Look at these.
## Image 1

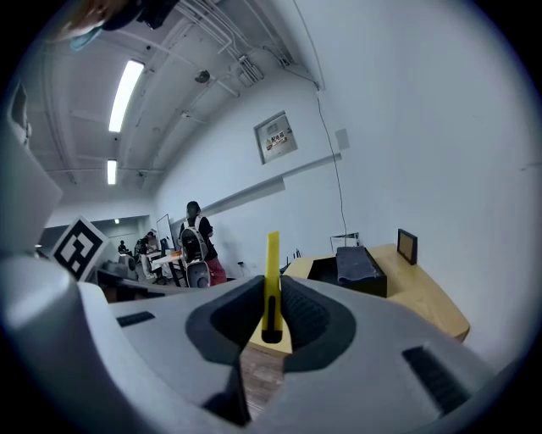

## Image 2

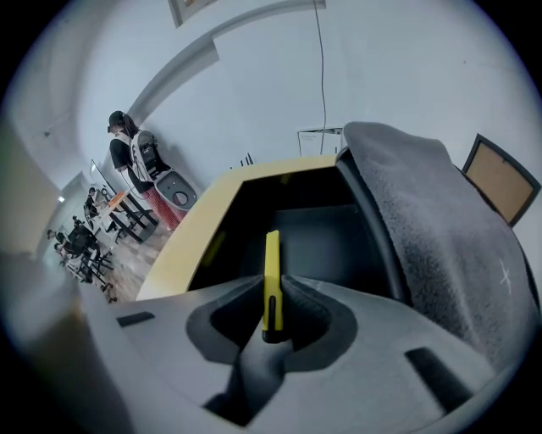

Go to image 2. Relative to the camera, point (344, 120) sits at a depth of 0.6 m.
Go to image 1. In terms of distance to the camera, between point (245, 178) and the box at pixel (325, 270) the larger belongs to point (245, 178).
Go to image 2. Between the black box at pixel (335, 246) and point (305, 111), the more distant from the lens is point (305, 111).
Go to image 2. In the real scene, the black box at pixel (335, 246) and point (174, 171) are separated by 1.8 m, point to point.
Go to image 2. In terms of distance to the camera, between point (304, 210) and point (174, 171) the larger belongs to point (174, 171).
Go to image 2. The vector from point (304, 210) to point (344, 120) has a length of 0.8 m.
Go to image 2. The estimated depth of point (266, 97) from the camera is 0.6 m.
